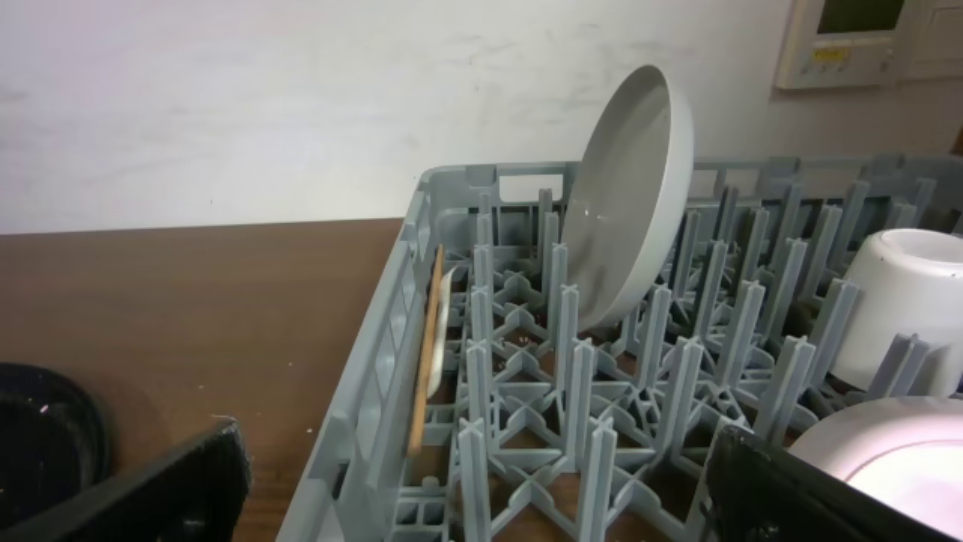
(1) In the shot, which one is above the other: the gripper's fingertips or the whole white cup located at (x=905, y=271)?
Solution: The whole white cup located at (x=905, y=271).
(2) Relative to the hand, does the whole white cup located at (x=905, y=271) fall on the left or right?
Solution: Right.
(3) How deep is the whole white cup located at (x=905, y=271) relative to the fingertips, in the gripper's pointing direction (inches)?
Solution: 6.6 inches.
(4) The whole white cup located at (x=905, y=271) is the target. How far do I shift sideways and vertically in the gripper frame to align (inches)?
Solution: 9.1 inches right, 1.5 inches down.
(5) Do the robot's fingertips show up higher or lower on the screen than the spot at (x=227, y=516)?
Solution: Higher.
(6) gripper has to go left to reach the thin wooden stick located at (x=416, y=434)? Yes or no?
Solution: Yes.
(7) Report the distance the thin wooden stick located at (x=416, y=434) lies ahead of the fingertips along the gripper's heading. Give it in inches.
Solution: 5.5 inches.
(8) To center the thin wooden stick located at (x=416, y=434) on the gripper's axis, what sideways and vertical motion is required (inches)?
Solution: 1.4 inches left, 5.1 inches down.
